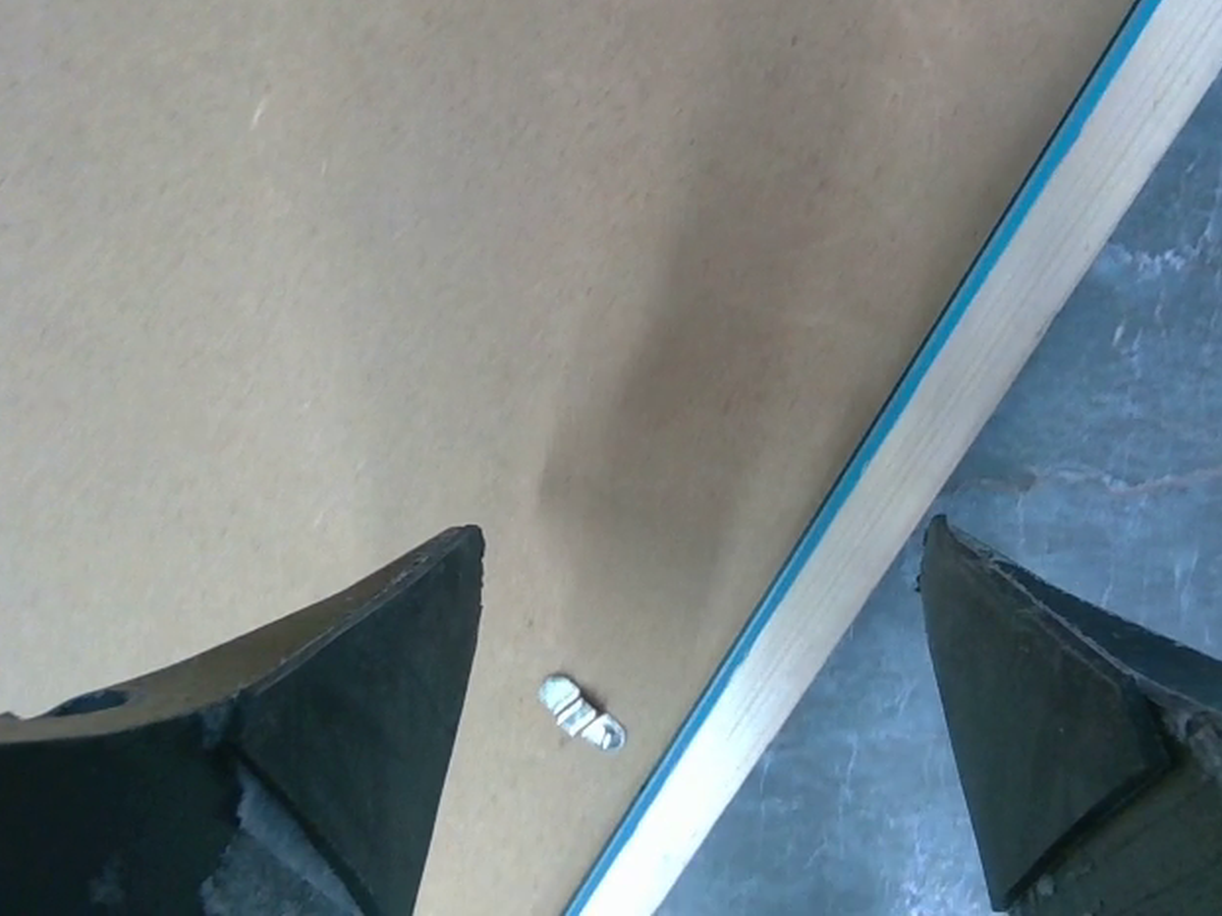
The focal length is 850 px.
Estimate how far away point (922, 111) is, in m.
0.15
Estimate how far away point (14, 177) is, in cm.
16.0
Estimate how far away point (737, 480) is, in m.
0.17
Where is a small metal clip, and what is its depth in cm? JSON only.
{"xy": [582, 720], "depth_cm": 19.2}
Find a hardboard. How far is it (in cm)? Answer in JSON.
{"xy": [380, 258], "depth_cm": 16.3}
